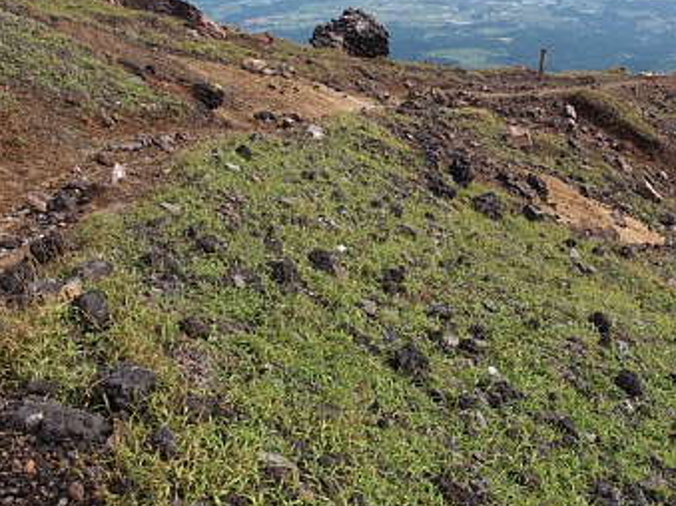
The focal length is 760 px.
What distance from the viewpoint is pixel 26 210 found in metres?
14.5

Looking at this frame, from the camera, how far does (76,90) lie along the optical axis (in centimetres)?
2034

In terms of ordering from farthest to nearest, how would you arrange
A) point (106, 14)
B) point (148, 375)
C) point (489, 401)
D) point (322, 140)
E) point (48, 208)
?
point (106, 14), point (322, 140), point (48, 208), point (489, 401), point (148, 375)

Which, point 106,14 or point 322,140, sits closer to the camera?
point 322,140

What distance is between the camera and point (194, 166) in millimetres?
16063

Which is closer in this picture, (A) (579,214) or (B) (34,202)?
(B) (34,202)

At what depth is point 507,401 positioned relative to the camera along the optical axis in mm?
11186

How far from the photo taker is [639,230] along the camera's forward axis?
81.8 ft

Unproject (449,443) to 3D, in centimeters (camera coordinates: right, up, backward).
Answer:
(144, -243, -974)

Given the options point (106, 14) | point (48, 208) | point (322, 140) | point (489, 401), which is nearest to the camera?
point (489, 401)

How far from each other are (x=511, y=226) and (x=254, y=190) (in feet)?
27.0

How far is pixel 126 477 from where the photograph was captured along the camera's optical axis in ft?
24.1

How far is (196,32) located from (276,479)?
1354 inches

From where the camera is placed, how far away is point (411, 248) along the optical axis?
15909 millimetres

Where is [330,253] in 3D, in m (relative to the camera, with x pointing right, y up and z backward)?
(-0.13, -0.01, -13.81)

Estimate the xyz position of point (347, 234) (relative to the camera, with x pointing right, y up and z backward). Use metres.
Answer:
(0.21, 0.39, -15.19)

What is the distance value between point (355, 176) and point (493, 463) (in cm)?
1060

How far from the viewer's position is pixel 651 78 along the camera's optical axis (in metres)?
43.5

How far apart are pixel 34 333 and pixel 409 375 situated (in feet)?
16.6

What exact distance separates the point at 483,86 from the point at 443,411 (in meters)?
32.9

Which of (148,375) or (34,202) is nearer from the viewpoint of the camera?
(148,375)

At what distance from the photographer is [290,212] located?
15084 mm

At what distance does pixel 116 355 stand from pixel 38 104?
12181 mm
